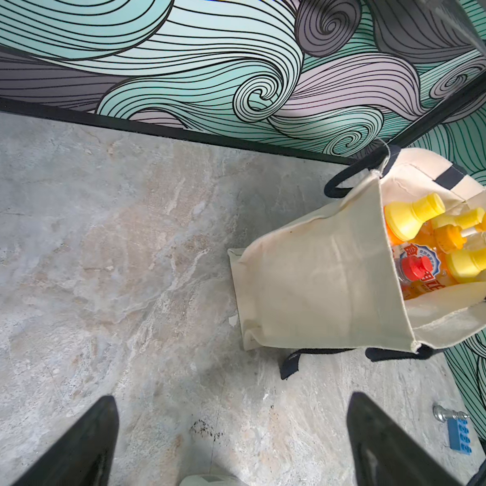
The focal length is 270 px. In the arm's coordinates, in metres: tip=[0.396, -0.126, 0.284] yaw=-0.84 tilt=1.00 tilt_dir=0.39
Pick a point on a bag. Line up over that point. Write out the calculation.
Bag: pixel (314, 276)
Spot straight below the gripper: (121, 392)
Gap right in the picture ≈ 0.160 m
Gap up in the picture ≈ 0.106 m
Picture right, in the arm's axes = (cos(yaw), sin(yaw)) = (cos(-0.84), sin(-0.84)) = (0.667, -0.745)
Picture up, in the arm's axes = (-sin(yaw), cos(yaw)) = (0.745, 0.667)
Move = gap right × picture right + gap up × picture up = 0.160 × (0.667, -0.745) + 0.106 × (0.745, 0.667) = (0.186, -0.048) m
New position = tip + move = (0.396, -0.126) + (0.186, -0.048) = (0.582, -0.174) m
Distance to move = √(0.186² + (-0.048)²) = 0.192 m
Lined up already (within 0.02 m)? 0.192 ≥ 0.02, so no
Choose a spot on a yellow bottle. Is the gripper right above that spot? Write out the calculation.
Yellow bottle: pixel (406, 215)
Spot straight below the gripper: (121, 392)
Gap right in the picture ≈ 0.302 m
Gap up in the picture ≈ 0.198 m
Picture right, in the arm's axes = (cos(yaw), sin(yaw)) = (cos(-0.84), sin(-0.84)) = (0.667, -0.745)
Picture up, in the arm's axes = (-sin(yaw), cos(yaw)) = (0.745, 0.667)
Move = gap right × picture right + gap up × picture up = 0.302 × (0.667, -0.745) + 0.198 × (0.745, 0.667) = (0.349, -0.093) m
New position = tip + move = (0.396, -0.126) + (0.349, -0.093) = (0.745, -0.219) m
Distance to move = √(0.349² + (-0.093)²) = 0.361 m
Lined up (within 0.02 m)? 0.361 ≥ 0.02, so no
